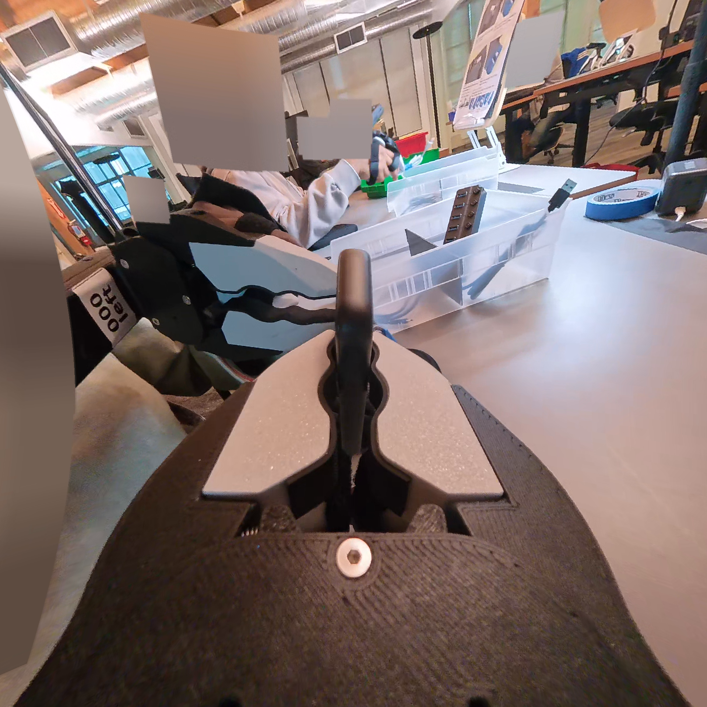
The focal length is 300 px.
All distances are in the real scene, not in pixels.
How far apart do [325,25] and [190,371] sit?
688.8 cm

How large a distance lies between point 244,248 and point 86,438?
0.18 meters

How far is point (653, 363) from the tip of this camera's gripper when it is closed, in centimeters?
29.4

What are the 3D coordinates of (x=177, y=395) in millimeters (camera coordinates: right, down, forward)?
(-223, 53, 375)

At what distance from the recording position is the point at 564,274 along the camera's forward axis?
416 millimetres

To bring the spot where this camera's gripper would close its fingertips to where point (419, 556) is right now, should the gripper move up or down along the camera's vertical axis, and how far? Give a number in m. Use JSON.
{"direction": "down", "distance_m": 0.043}

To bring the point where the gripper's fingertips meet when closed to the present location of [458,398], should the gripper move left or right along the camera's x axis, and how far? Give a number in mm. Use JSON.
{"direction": "right", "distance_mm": 32}

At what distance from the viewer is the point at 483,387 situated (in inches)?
11.64

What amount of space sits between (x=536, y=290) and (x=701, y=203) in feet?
0.98

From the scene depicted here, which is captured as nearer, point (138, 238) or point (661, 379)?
point (138, 238)

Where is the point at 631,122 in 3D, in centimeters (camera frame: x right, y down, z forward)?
(208.8, -173.7, 223.0)

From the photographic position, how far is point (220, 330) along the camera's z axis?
0.632ft

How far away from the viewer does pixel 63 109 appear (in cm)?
435.7

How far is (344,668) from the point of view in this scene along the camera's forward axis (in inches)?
1.54

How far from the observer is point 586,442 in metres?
0.23

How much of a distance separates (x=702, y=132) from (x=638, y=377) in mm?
2527

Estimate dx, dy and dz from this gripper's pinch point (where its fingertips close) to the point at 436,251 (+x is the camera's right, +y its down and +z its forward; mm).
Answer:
(100, -114, 210)

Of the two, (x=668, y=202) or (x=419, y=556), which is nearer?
(x=419, y=556)

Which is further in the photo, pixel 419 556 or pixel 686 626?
pixel 686 626

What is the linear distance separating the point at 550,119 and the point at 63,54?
5.44 meters

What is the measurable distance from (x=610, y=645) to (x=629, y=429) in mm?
249

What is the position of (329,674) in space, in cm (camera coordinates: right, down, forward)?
(-0.3, 4.2, 3.8)

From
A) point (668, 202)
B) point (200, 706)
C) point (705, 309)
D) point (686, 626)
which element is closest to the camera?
point (200, 706)

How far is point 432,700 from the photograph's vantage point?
0.120ft

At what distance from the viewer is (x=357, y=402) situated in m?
0.12

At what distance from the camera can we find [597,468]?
21.0 cm

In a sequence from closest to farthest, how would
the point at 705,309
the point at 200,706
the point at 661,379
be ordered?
the point at 200,706 → the point at 661,379 → the point at 705,309
